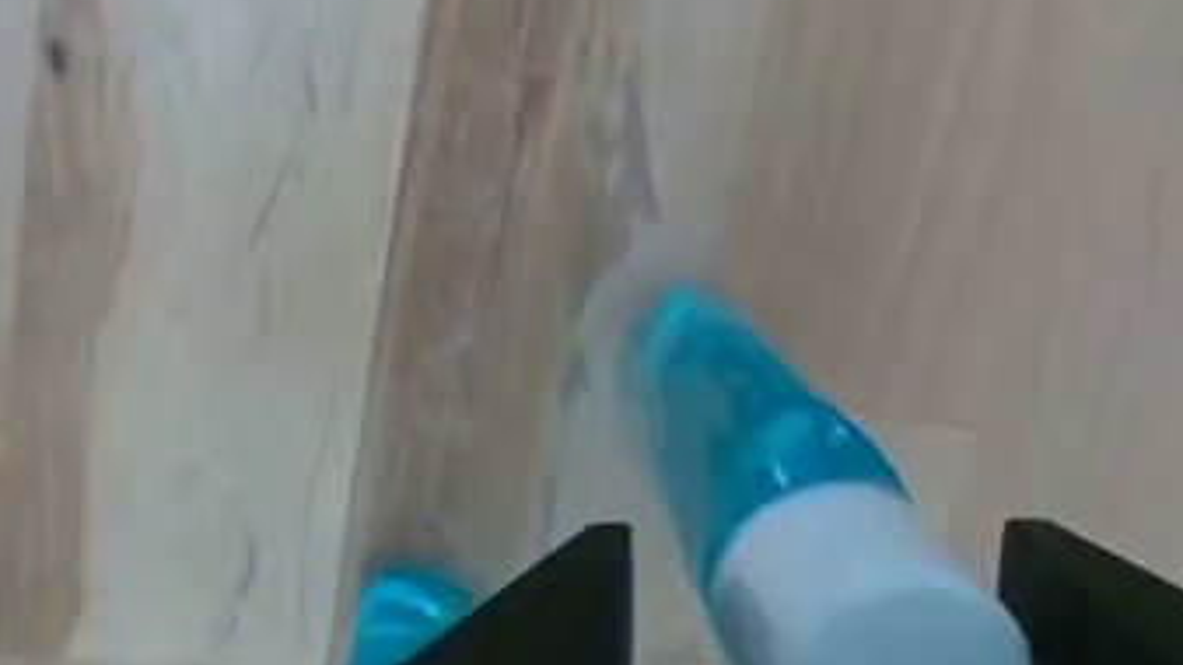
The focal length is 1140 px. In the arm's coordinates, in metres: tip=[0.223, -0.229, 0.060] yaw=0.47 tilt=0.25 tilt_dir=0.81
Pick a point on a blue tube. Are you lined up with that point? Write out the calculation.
Blue tube: pixel (803, 544)
Going straight down, the gripper lands at: (810, 558)
Error right in the image ≈ -0.005 m
Error up in the image ≈ 0.008 m
Image right, in the arm's axes = (cos(yaw), sin(yaw)) = (cos(0.47), sin(0.47)) = (0.892, 0.453)
Image up, in the arm's axes = (-sin(yaw), cos(yaw)) = (-0.453, 0.892)
Move = error right × image right + error up × image up = -0.005 × (0.892, 0.453) + 0.008 × (-0.453, 0.892) = (-0.008, 0.005) m
Goal = tip + move = (0.223, -0.229) + (-0.008, 0.005) = (0.215, -0.224) m
Length of the move = √((-0.008)² + 0.005²) = 0.009 m
Lined up (within 0.02 m)? 0.009 < 0.02, so yes
